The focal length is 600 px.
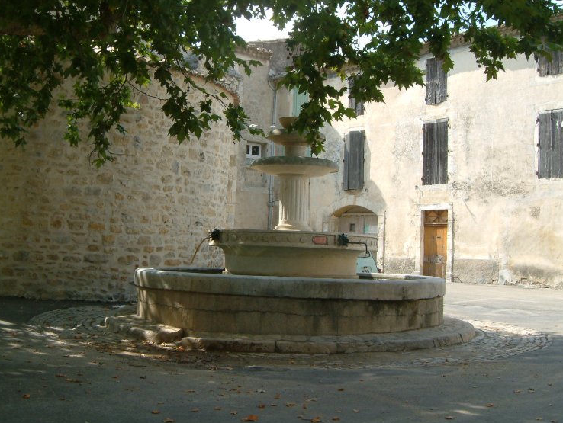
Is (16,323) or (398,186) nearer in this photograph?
(16,323)

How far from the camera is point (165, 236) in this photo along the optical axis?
452 inches

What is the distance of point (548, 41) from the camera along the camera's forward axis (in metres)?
5.48

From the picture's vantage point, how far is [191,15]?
5.78m

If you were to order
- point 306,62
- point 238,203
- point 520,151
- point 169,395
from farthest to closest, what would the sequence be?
1. point 238,203
2. point 520,151
3. point 306,62
4. point 169,395

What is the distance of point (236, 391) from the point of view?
4451 mm

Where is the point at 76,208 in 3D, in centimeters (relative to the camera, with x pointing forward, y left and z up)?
(1061, 361, 5)

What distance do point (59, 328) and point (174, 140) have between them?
16.9 feet

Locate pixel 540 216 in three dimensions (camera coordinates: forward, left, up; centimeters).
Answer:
(1870, -809, -14)

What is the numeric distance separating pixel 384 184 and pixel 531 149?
5.63m

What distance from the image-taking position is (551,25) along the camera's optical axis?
5.52 meters

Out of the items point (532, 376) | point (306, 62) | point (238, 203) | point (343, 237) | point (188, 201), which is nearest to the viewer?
point (532, 376)

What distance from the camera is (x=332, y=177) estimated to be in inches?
968

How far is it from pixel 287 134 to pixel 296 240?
76.9 inches

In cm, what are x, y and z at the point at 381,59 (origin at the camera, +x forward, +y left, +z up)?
(658, -109, 166)

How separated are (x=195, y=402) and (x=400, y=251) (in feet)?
61.7

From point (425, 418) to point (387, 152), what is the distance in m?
19.7

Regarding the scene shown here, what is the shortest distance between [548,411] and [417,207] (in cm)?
1817

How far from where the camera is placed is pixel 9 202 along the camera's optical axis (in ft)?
34.1

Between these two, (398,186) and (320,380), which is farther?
(398,186)

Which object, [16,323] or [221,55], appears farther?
[16,323]

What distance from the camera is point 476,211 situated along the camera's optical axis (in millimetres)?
20279

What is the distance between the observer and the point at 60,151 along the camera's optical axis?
1065 cm
